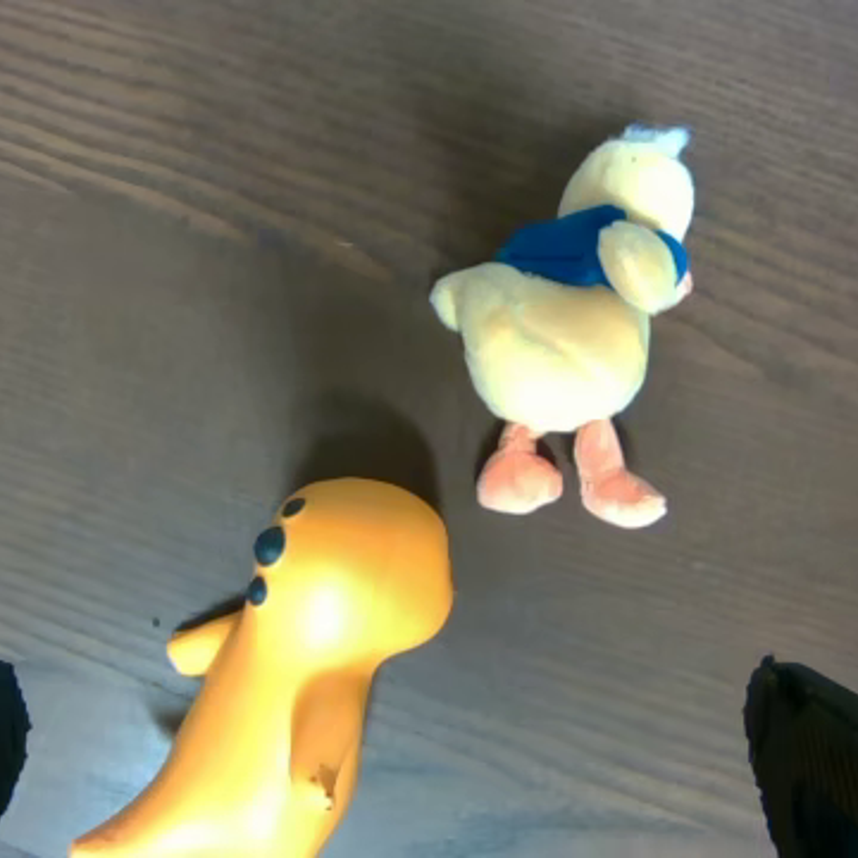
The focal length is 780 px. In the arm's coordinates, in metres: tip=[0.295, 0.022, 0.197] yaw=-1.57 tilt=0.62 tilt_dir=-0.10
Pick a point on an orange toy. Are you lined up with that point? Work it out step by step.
Orange toy: at (349, 594)
Where the gripper would land if it went straight down: (339, 613)
Offset right in the picture: about 0.003 m
Offset up in the picture: about 0.005 m
Picture right, in the arm's axes = (cos(yaw), sin(yaw)) = (cos(-1.57), sin(-1.57)) = (0.001, -1.000)
Picture up, in the arm's axes = (-sin(yaw), cos(yaw)) = (1.000, 0.001)
Move = offset right * picture right + offset up * picture up = 0.003 * (0.001, -1.000) + 0.005 * (1.000, 0.001) = (0.005, -0.003) m
Goal = tip + move = (0.295, 0.022) + (0.005, -0.003) = (0.300, 0.019) m
Distance to move = sqrt(0.005^2 + (-0.003)^2) = 0.006 m
Lined up (within 0.02 m)? 0.006 < 0.02, so yes
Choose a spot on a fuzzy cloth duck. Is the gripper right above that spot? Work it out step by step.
Fuzzy cloth duck: at (549, 311)
Where the gripper would land if it went straight down: (339, 613)
Offset right in the picture: about 0.067 m
Offset up in the picture: about 0.097 m
Picture right, in the arm's axes = (cos(yaw), sin(yaw)) = (cos(-1.57), sin(-1.57)) = (0.001, -1.000)
Picture up, in the arm's axes = (-sin(yaw), cos(yaw)) = (1.000, 0.001)
Move = offset right * picture right + offset up * picture up = 0.067 * (0.001, -1.000) + 0.097 * (1.000, 0.001) = (0.097, -0.067) m
Goal = tip + move = (0.295, 0.022) + (0.097, -0.067) = (0.392, -0.045) m
Distance to move = sqrt(0.097^2 + (-0.067)^2) = 0.118 m
Lined up (within 0.02 m)? 0.118 >= 0.02, so no
